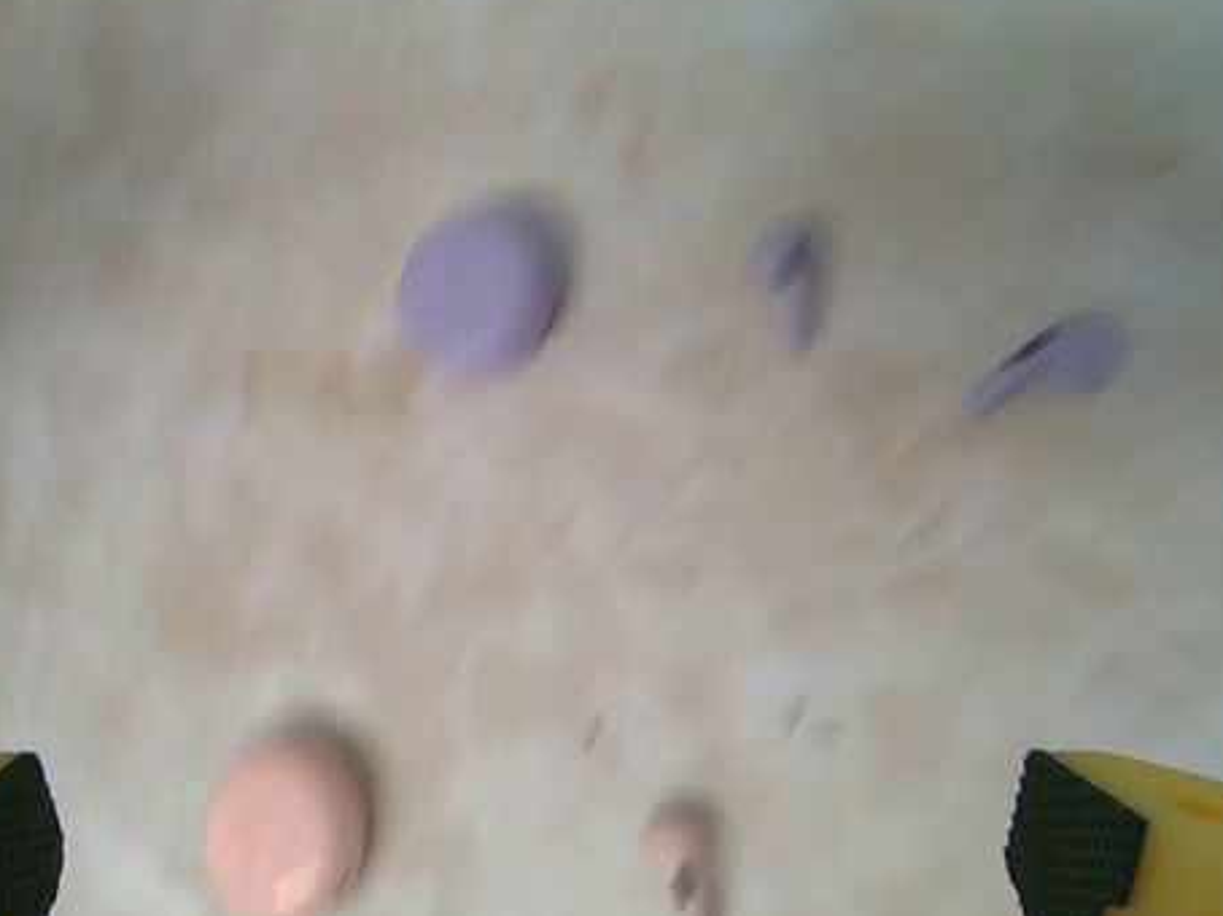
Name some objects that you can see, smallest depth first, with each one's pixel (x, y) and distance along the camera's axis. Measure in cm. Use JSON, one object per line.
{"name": "purple round clay piece", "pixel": [1089, 354], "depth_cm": 23.9}
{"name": "small purple clay piece", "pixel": [1084, 351], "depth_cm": 23.9}
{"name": "small purple clay piece", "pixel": [785, 257], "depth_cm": 26.7}
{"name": "purple round clay piece", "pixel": [785, 251], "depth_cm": 26.7}
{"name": "small purple clay piece", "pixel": [480, 292], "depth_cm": 29.7}

